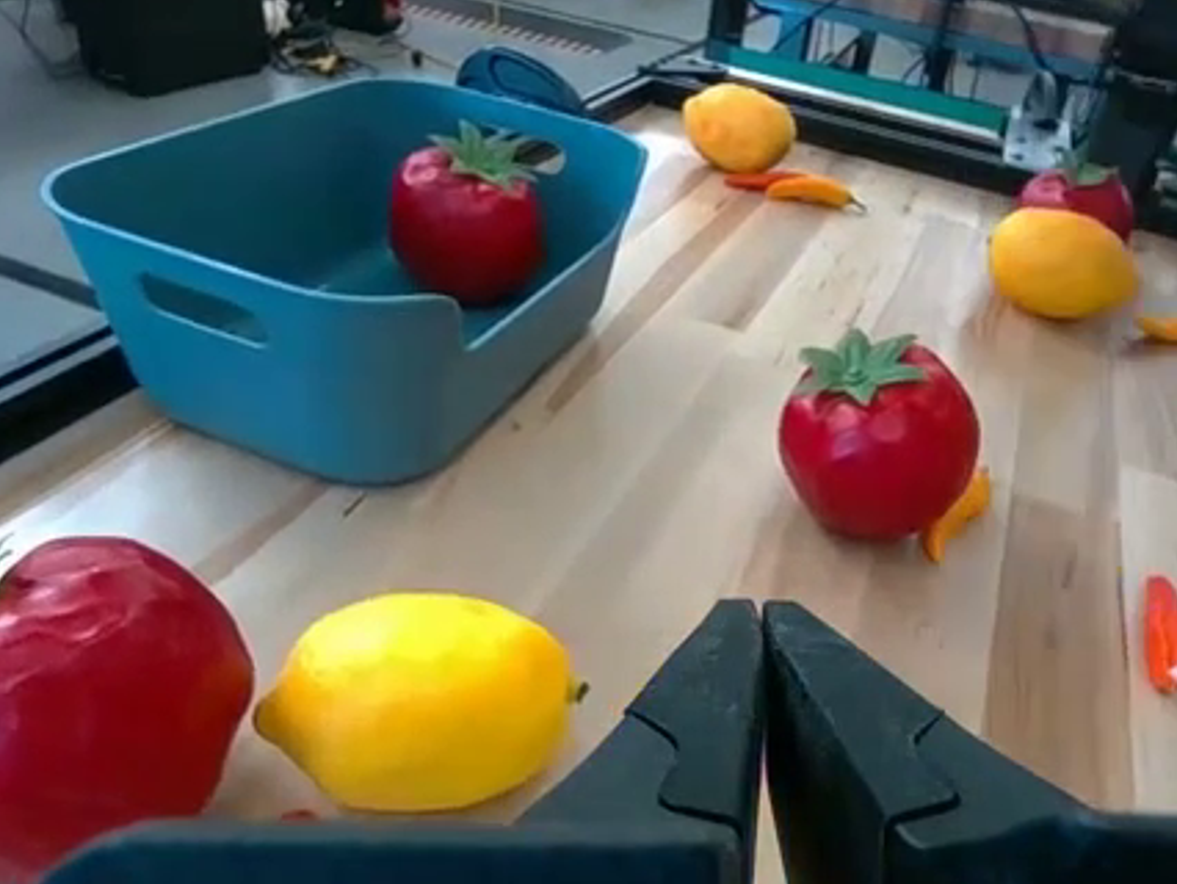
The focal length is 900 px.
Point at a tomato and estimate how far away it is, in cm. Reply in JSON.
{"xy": [882, 437], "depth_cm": 28.3}
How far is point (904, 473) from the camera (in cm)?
28.5
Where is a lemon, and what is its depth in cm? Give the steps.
Pixel: (418, 703)
Edge pixels: (261, 703), (576, 703)
Size in the image = 576 - 261 = 315 px
Actual size ≈ 7.1 cm
Distance from the camera = focal length × actual size / size in the image = 900 × 7.1 / 315 = 20.3 cm
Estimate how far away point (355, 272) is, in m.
0.41
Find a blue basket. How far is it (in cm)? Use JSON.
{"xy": [321, 263], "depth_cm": 40.3}
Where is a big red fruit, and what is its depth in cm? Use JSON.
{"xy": [51, 708], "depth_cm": 16.0}
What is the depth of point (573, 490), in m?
0.32
